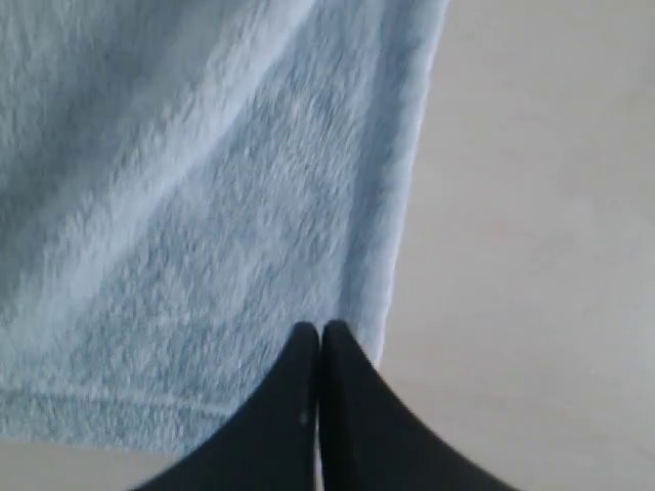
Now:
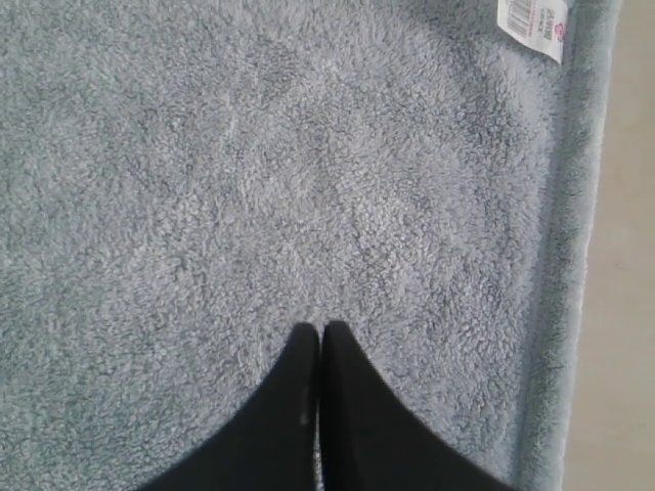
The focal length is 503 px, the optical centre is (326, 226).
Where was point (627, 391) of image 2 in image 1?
[551, 366]
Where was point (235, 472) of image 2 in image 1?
on the gripper
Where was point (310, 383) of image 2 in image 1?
on the gripper
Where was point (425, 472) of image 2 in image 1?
on the gripper
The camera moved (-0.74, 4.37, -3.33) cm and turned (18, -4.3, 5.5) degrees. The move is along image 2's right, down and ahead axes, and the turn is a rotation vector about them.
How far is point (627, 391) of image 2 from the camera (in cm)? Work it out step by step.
In image 1: (551, 366)
Lens distortion: small
Without the rotation = (551, 366) rotated by (-18, 4.3, -5.5) degrees = (661, 540)
Shift in y = 540 − 391 = 149 px
Pixels from centre = 540 − 226 = 314 px
Depth = (focal length × move down − pixels from centre × move ahead) / shift = (503 × 4.37 − 314 × (-3.33)) / 149 = (2198.11 − (-1045.62)) / 149 = 3243.73 / 149 = 21.8 cm
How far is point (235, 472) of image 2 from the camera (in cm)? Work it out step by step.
In image 1: it moves with the camera, so can't triangulate
Estimated depth ≈ 6.2 cm
